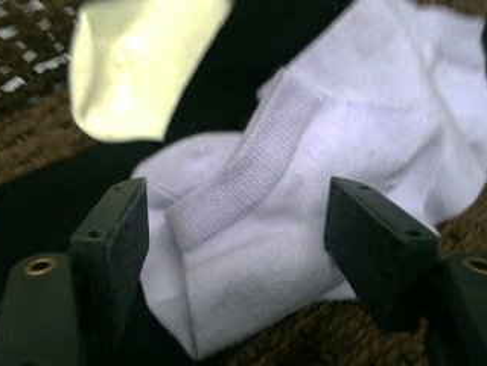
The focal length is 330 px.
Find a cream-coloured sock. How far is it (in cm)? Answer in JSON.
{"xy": [133, 69], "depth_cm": 15.5}
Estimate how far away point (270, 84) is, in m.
0.12
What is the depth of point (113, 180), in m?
0.14
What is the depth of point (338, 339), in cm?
12.2
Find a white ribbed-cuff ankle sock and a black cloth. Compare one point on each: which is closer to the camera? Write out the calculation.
White ribbed-cuff ankle sock: at (308, 174), depth ≈ 10.4 cm
Black cloth: at (35, 214), depth ≈ 13.6 cm
Depths: 10.4 < 13.6
Closer: white ribbed-cuff ankle sock
